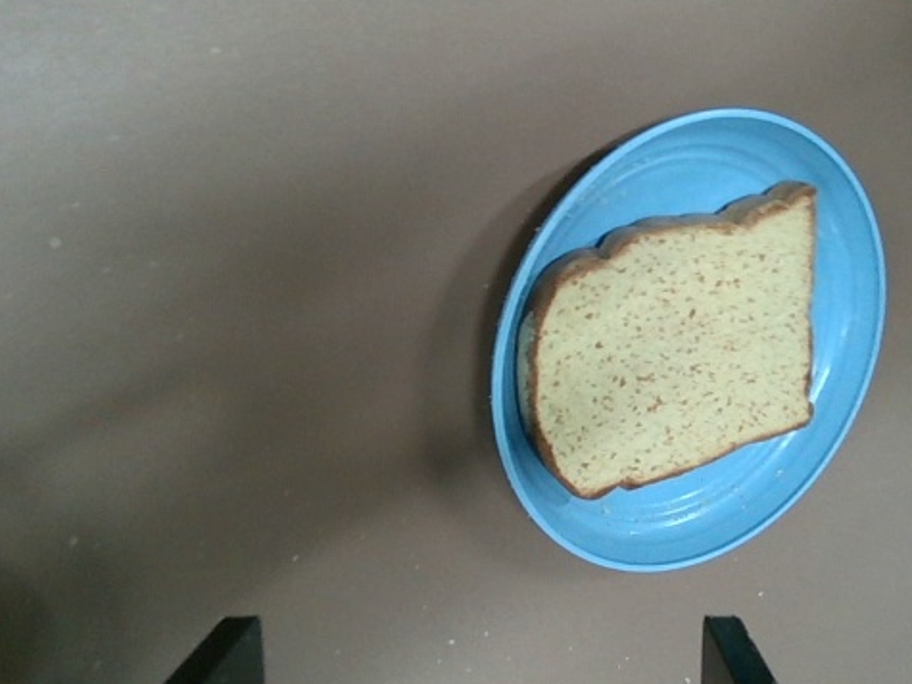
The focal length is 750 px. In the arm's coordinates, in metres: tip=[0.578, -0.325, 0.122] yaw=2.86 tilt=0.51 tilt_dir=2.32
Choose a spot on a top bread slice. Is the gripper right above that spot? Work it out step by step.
Top bread slice: at (665, 337)
Spot straight below the gripper: (352, 417)
Error right in the picture ≈ 0.122 m
Error up in the picture ≈ 0.018 m
Picture right, in the arm's axes = (cos(yaw), sin(yaw)) = (cos(2.86), sin(2.86)) = (-0.961, 0.278)
Picture up, in the arm's axes = (-sin(yaw), cos(yaw)) = (-0.278, -0.961)
Move = error right × picture right + error up × picture up = 0.122 × (-0.961, 0.278) + 0.018 × (-0.278, -0.961) = (-0.122, 0.017) m
Goal = tip + move = (0.578, -0.325) + (-0.122, 0.017) = (0.456, -0.308) m
Length of the move = √((-0.122)² + 0.017²) = 0.123 m
Lined up (within 0.02 m)? 0.123 ≥ 0.02, so no
